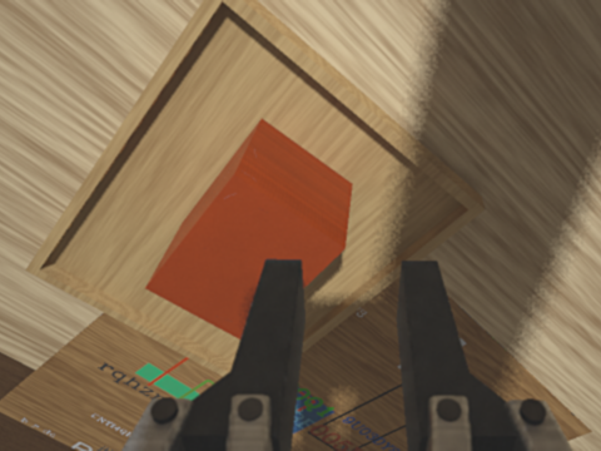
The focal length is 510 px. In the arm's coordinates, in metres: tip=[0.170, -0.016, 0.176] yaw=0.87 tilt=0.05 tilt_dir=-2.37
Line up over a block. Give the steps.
Block: pixel (253, 228)
Going straight down, the gripper lands at: (365, 127)
Error right in the image ≈ -0.039 m
Error up in the image ≈ -0.020 m
Image right, in the arm's axes = (cos(yaw), sin(yaw)) = (cos(0.87), sin(0.87)) = (0.645, 0.764)
Image up, in the arm's axes = (-sin(yaw), cos(yaw)) = (-0.764, 0.645)
Move = error right × image right + error up × image up = -0.039 × (0.645, 0.764) + (-0.020) × (-0.764, 0.645) = (-0.010, -0.043) m
Target = tip + move = (0.170, -0.016) + (-0.010, -0.043) = (0.160, -0.059) m
Distance to move = √((-0.010)² + (-0.043)²) = 0.044 m
Lined up already (within 0.02 m)? 0.044 ≥ 0.02, so no
